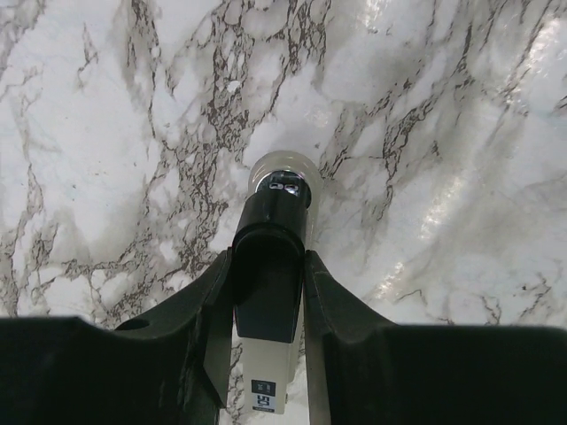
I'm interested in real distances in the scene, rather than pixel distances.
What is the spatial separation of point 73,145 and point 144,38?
0.265 feet

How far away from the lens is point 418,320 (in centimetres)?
21.2

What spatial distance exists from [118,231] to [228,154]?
0.094 m

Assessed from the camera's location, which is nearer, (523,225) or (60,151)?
(523,225)

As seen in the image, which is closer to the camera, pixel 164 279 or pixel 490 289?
pixel 490 289

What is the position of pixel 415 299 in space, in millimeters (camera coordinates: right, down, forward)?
(78, 50, 208)

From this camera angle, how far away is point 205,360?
0.259 feet

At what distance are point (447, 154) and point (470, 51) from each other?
0.162 feet

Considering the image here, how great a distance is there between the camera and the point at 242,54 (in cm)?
18.2

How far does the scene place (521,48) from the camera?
0.528 ft

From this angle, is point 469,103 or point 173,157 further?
point 173,157

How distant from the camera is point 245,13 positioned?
176 millimetres

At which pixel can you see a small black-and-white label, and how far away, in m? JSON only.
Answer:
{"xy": [261, 399], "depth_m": 0.197}

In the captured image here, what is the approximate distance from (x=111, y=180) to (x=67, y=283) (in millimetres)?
92

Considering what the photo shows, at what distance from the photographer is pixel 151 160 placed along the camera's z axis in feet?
0.685

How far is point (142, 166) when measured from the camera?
0.692 feet

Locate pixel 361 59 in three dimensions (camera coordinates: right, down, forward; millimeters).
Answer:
(38, -79, 173)

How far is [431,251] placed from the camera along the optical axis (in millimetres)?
198
